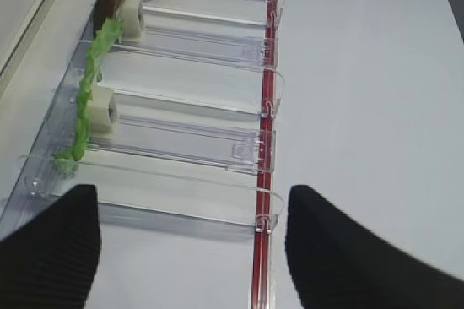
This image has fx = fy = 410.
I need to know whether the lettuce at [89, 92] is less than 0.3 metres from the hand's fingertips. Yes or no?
Yes
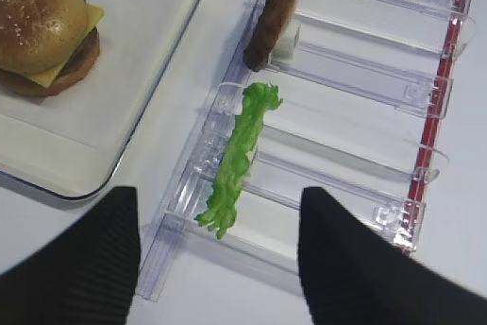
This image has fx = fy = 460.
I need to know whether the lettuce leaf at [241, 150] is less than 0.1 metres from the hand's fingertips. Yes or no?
No
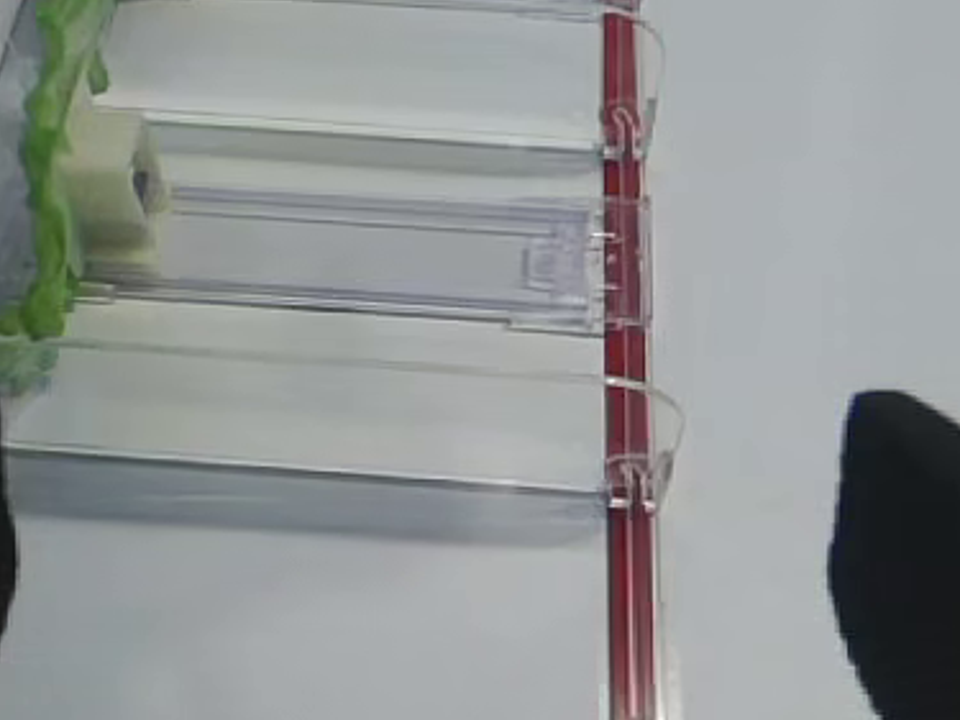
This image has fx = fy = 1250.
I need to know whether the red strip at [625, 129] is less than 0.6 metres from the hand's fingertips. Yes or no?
Yes
